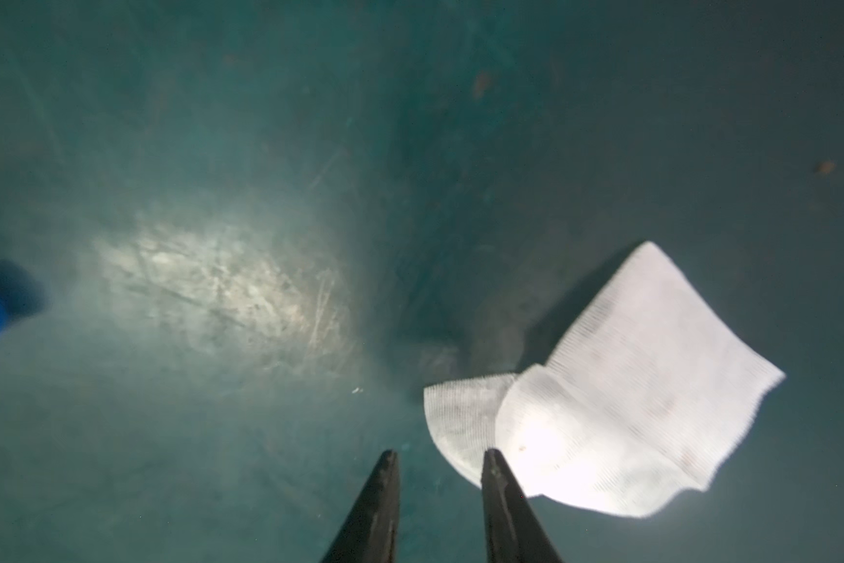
Question: does the tool need to go right to center on the white cloth located at [641, 404]
A: No
B: Yes
Answer: B: Yes

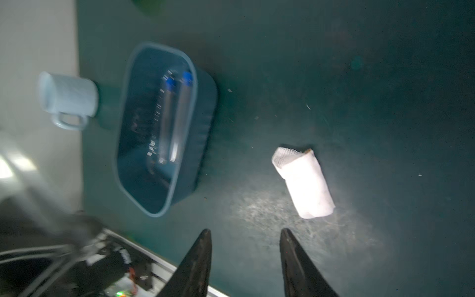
Question: does the tool need to go right to center on the wipe located at [303, 182]
A: Yes
B: No
Answer: A: Yes

